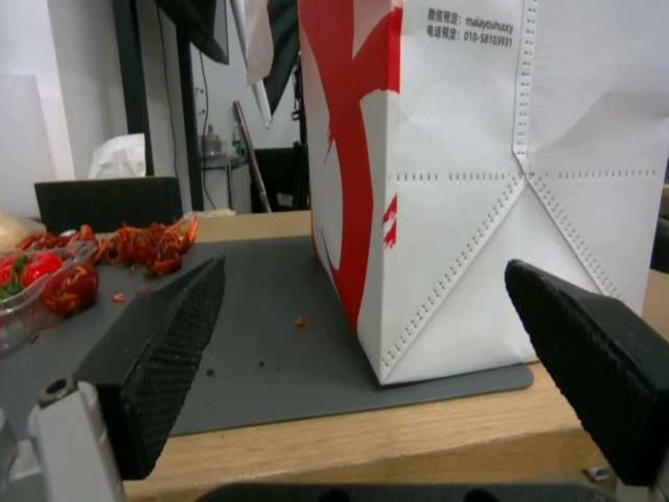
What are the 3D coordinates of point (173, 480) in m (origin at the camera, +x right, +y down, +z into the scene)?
(-0.075, 0.079, 0.156)

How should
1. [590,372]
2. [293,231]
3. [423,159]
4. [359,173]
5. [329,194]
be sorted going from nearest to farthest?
[590,372] → [423,159] → [359,173] → [329,194] → [293,231]

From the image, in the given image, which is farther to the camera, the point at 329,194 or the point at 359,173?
the point at 329,194

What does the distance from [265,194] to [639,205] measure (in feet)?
8.286

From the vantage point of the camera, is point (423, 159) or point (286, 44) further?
point (286, 44)

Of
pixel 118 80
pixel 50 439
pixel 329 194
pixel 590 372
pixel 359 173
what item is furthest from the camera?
pixel 118 80

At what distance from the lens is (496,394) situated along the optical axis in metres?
0.209

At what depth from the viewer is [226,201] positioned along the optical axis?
6.257ft

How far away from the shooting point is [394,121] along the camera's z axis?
18.0 centimetres

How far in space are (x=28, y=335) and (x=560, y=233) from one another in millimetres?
413

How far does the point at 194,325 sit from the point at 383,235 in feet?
0.384

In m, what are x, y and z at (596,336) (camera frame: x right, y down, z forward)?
(0.065, 0.016, 0.084)

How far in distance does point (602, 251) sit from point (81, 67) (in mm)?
973

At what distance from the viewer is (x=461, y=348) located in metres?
0.216

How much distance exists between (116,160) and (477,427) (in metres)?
0.771

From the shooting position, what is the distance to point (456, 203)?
0.197 meters

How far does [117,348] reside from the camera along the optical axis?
0.250 ft

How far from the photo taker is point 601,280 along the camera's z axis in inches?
9.06

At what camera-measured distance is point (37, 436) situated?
0.062 m

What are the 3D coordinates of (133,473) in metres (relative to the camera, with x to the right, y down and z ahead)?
(-0.045, 0.037, 0.075)

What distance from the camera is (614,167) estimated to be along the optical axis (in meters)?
0.216

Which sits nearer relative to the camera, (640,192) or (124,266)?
(640,192)

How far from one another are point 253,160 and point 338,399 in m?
2.551
